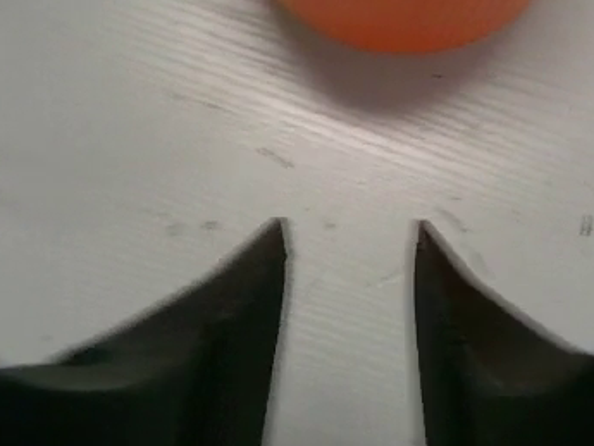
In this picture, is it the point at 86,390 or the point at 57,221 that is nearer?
the point at 86,390

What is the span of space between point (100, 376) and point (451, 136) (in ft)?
0.79

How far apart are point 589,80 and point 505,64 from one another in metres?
0.04

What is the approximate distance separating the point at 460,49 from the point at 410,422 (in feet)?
0.53

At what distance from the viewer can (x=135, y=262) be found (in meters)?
0.30

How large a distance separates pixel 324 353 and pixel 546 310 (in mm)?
96

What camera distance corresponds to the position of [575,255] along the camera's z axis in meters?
0.28

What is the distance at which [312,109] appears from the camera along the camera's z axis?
0.29 metres

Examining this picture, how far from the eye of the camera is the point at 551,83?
28.6cm

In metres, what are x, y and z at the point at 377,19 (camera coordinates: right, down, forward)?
(0.028, -0.070, 0.225)

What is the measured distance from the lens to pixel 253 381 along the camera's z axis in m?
0.11

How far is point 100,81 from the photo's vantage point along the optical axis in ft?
0.99

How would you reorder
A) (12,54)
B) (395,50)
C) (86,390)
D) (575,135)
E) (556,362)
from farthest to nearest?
(12,54), (575,135), (395,50), (556,362), (86,390)

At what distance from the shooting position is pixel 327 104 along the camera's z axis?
294 millimetres

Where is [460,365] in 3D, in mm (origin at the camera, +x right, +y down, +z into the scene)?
(18, 16, 74)

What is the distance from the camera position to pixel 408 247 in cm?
28.8

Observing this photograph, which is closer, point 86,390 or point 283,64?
point 86,390

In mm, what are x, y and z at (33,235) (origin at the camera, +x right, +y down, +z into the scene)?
(-111, 4, 302)

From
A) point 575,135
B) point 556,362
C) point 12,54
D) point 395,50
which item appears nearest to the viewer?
point 556,362

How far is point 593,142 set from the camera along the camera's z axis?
0.28 metres

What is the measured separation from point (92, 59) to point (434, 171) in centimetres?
15.9

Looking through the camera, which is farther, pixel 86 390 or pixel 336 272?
pixel 336 272
